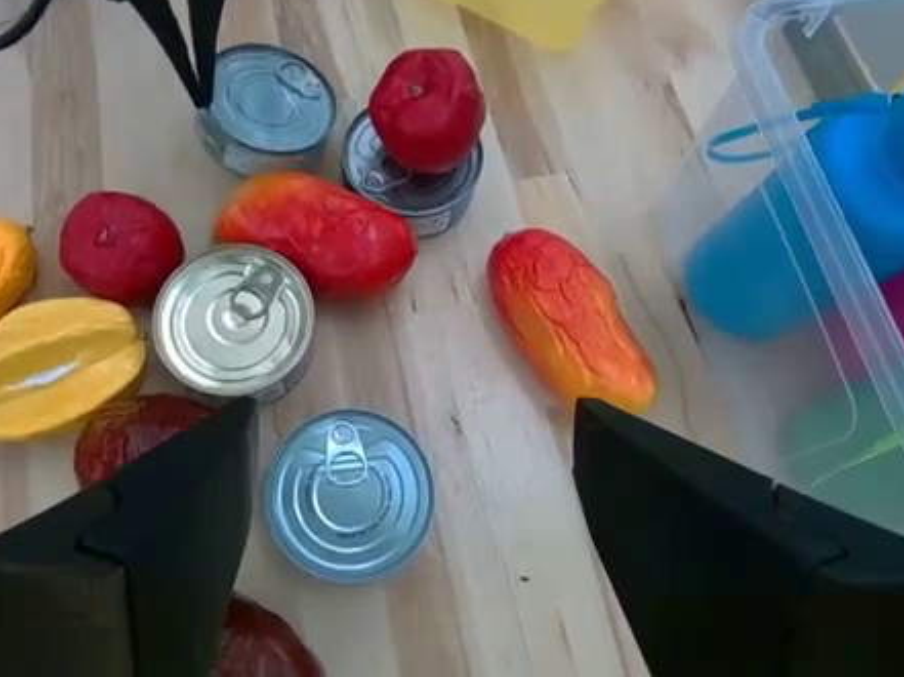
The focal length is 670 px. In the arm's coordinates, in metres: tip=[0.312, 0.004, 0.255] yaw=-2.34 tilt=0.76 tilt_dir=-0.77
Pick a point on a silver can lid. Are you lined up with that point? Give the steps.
Silver can lid: pixel (273, 103)
Going straight down, the gripper lands at: (376, 540)
Error right in the image ≈ -0.063 m
Error up in the image ≈ 0.261 m
Image right, in the arm's axes = (cos(yaw), sin(yaw)) = (cos(-2.34), sin(-2.34)) = (-0.696, -0.718)
Image up, in the arm's axes = (-sin(yaw), cos(yaw)) = (0.718, -0.696)
Move = error right * image right + error up * image up = -0.063 * (-0.696, -0.718) + 0.261 * (0.718, -0.696) = (0.231, -0.136) m
New position = tip + move = (0.312, 0.004) + (0.231, -0.136) = (0.543, -0.132) m
Length of the move = sqrt(0.231^2 + (-0.136)^2) = 0.268 m
Lined up (within 0.02 m)? 0.268 >= 0.02, so no
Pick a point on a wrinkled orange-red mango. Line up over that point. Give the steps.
Wrinkled orange-red mango: pixel (554, 298)
Going straight down, the gripper lands at: (376, 540)
Error right in the image ≈ 0.094 m
Error up in the image ≈ 0.119 m
Image right, in the arm's axes = (cos(yaw), sin(yaw)) = (cos(-2.34), sin(-2.34)) = (-0.696, -0.718)
Image up, in the arm's axes = (-sin(yaw), cos(yaw)) = (0.718, -0.696)
Move = error right * image right + error up * image up = 0.094 * (-0.696, -0.718) + 0.119 * (0.718, -0.696) = (0.020, -0.150) m
New position = tip + move = (0.312, 0.004) + (0.020, -0.150) = (0.332, -0.146) m
Length of the move = sqrt(0.020^2 + (-0.150)^2) = 0.151 m
Lined up to begin with (within 0.02 m)? 0.151 >= 0.02, so no
